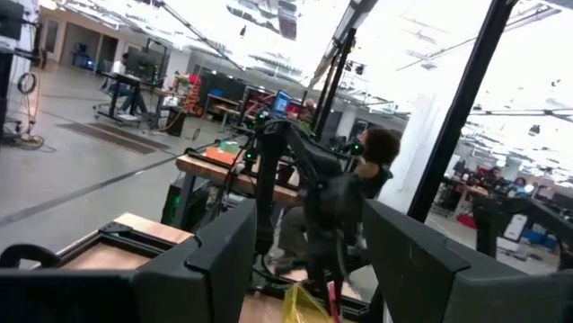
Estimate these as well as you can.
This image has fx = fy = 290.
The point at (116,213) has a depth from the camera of 259 cm.
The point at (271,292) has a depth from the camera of 74 cm.
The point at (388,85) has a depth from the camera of 523 cm.
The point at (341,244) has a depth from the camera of 51 cm.
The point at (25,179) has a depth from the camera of 267 cm.
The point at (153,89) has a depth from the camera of 540 cm.
